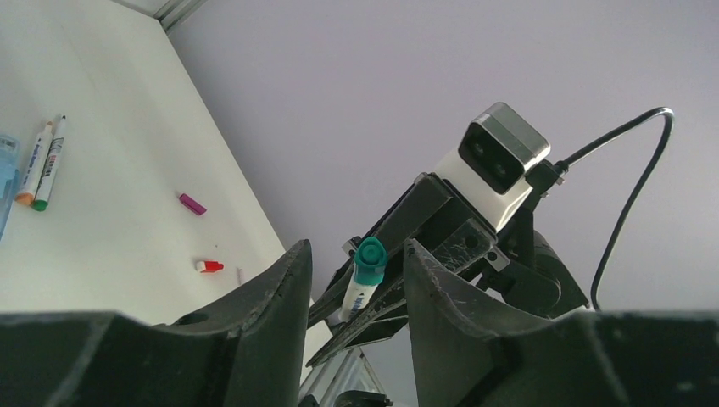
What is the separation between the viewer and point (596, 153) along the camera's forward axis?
605 mm

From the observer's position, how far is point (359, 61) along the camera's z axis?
2.213ft

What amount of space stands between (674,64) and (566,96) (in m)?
0.154

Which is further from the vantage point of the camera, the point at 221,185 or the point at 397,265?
the point at 221,185

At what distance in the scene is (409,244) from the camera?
0.458 feet

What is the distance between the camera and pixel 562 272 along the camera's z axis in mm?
290

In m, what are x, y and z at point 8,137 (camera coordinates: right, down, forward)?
(-0.345, -0.066, 0.353)

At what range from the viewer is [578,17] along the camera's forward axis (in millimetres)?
581

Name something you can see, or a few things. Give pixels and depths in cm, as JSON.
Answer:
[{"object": "orange-ended pen", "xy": [36, 162], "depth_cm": 36.6}]

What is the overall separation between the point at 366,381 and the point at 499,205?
1.996ft

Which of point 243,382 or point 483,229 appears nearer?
point 243,382

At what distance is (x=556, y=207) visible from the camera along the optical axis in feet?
2.070

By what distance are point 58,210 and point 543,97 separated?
2.262 ft

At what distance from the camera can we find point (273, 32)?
0.705m

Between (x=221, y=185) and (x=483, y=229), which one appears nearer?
(x=483, y=229)

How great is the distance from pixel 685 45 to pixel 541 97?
209 millimetres

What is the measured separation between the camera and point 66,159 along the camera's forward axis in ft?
1.324

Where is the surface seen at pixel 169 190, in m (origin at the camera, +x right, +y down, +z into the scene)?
(-0.272, -0.021, 0.516)
